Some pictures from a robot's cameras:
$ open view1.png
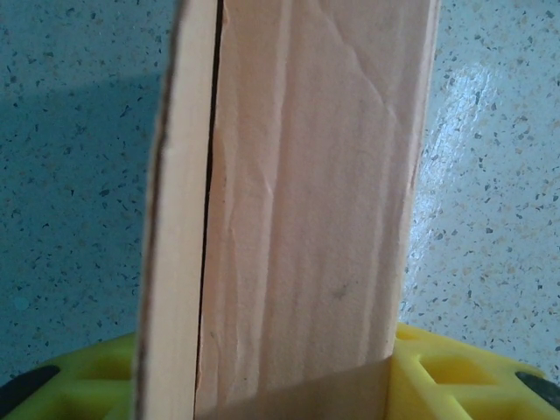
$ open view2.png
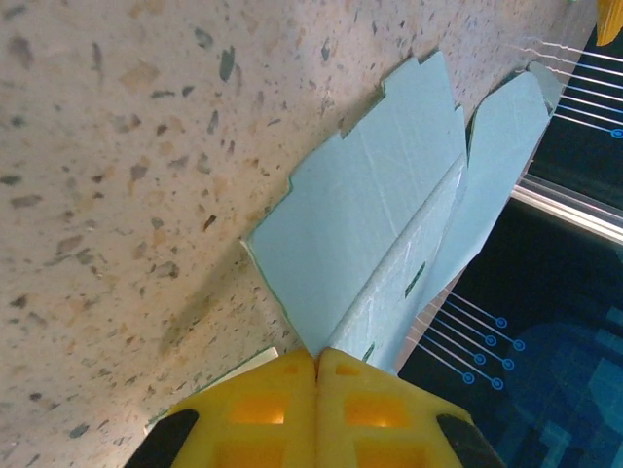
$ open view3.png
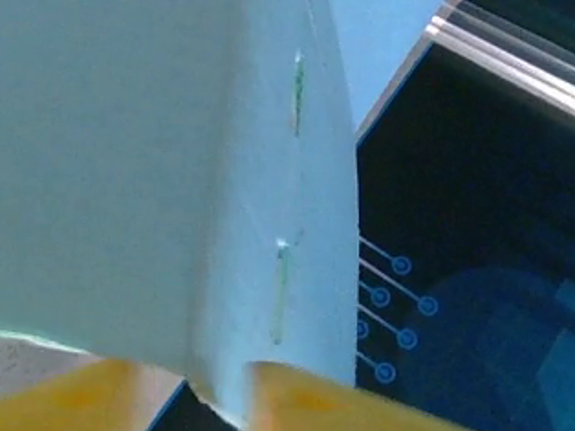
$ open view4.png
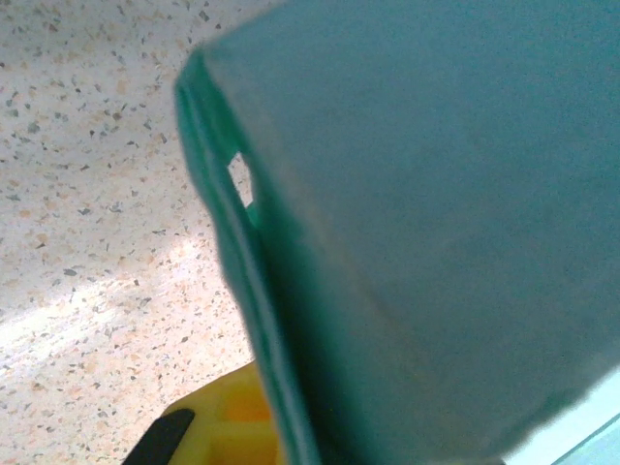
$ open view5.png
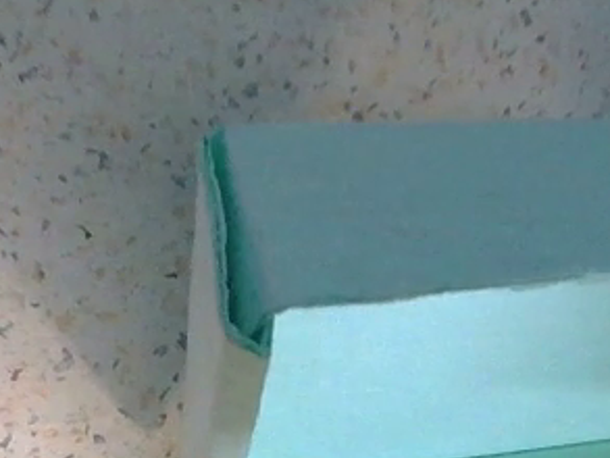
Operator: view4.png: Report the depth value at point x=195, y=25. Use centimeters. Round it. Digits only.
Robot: 16
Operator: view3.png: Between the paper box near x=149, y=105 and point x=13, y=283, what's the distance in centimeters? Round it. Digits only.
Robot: 3
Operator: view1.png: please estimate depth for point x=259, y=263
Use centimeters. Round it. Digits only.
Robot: 6
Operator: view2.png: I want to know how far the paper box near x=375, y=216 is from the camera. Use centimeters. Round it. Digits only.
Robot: 12
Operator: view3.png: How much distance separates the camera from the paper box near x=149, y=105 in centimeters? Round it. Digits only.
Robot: 11
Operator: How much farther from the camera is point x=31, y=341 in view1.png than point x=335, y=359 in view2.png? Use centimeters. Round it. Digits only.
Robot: 9
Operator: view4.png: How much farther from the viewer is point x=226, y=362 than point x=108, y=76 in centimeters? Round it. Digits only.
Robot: 9
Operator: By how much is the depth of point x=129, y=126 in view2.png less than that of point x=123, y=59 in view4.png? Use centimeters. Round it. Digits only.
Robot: 9
